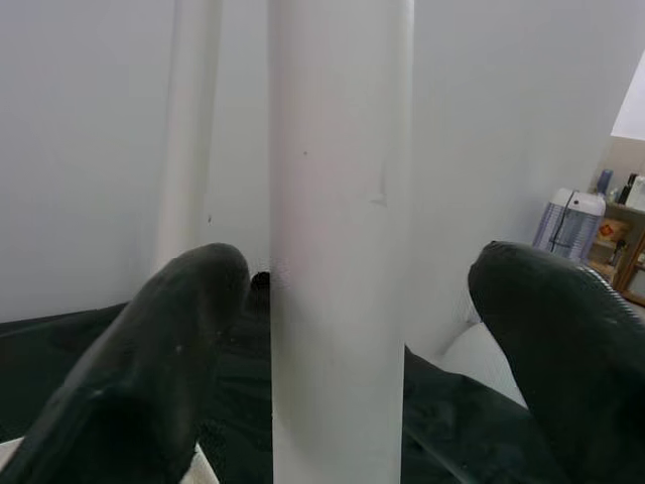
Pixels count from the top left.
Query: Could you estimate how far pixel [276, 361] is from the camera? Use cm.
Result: Roughly 10.5 cm.
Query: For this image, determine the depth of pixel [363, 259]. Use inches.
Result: Roughly 3.6 in.
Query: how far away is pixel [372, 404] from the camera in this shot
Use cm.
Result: Roughly 9.6 cm.
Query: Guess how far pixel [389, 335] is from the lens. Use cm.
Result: Roughly 9.7 cm.
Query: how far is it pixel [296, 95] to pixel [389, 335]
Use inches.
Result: Roughly 2.3 in.
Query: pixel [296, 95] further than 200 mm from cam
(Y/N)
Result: N.
